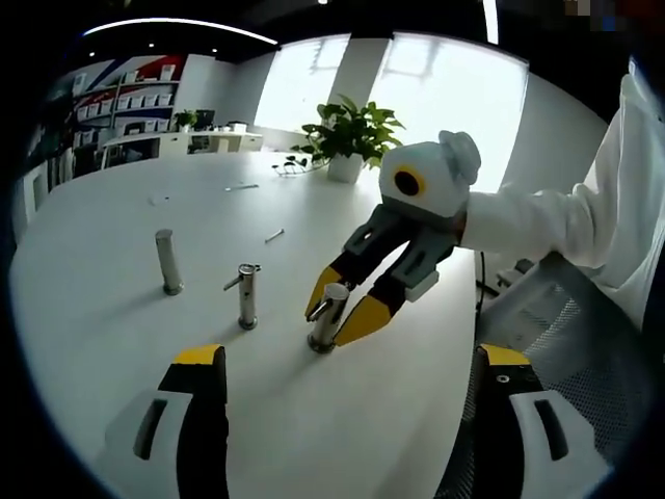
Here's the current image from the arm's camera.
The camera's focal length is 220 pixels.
Question: Depth estimate for point (304, 123), please.
Answer: I'd estimate 294.3 centimetres.

Question: How far away does point (486, 153) sit from the point where this was shot?
Answer: 183.7 centimetres or so.

Question: Depth to point (346, 404), please.
Answer: 14.3 centimetres or so.

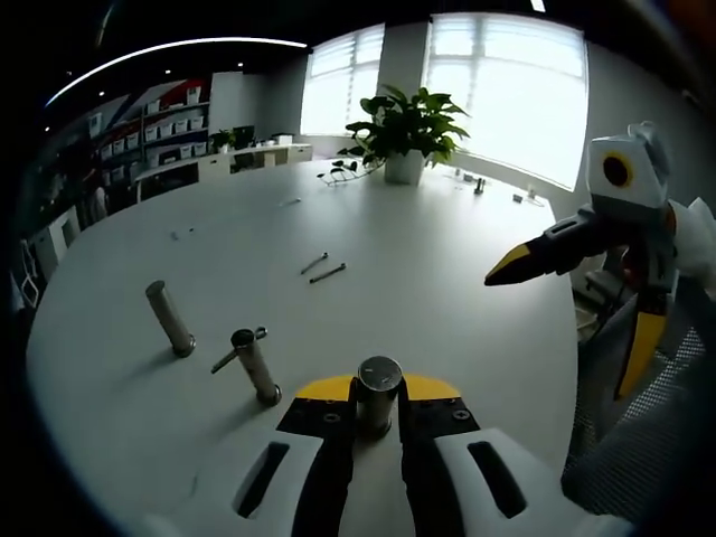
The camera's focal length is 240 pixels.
Question: Depth estimate for point (436, 154), please.
Answer: I'd estimate 74.3 centimetres.

Question: How far away does point (233, 431) sit from the point where this was shot?
Answer: 10.9 centimetres or so.

Question: Depth to point (376, 125), please.
Answer: 65.8 centimetres or so.

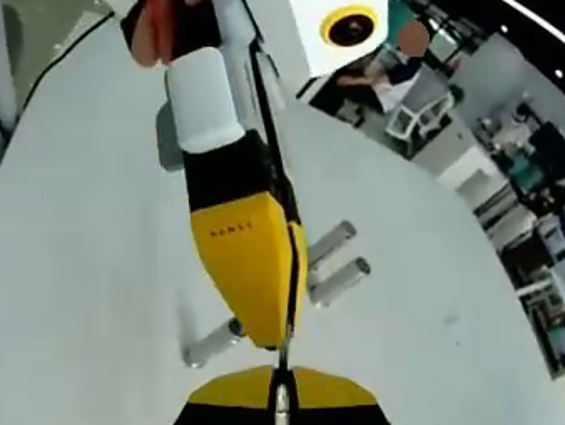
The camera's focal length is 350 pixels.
Question: Depth estimate for point (488, 373), please.
Answer: I'd estimate 48.3 centimetres.

Question: How far away does point (69, 367) sit from the point where this was shot?
Answer: 16.8 centimetres or so.

Question: Depth to point (54, 327), please.
Answer: 17.7 centimetres or so.

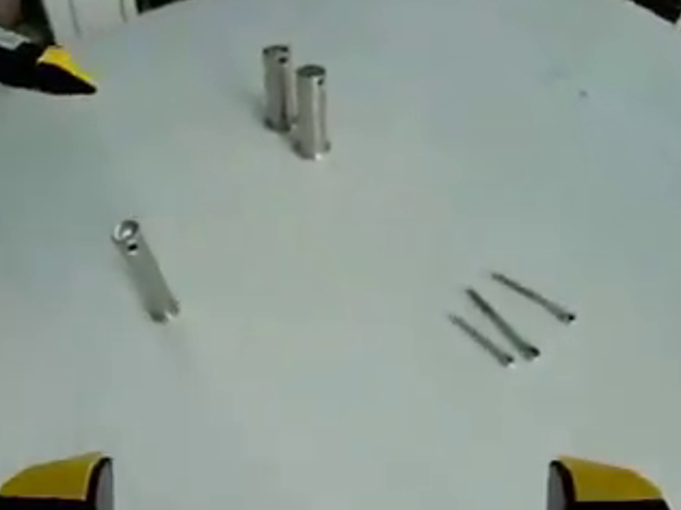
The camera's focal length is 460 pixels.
Question: Depth estimate for point (656, 437), please.
Answer: I'd estimate 18.6 centimetres.

Question: How far away does point (571, 111) sit from the point where this was shot?
Answer: 37.6 centimetres or so.

Question: Depth to point (401, 223), please.
Answer: 27.5 centimetres or so.

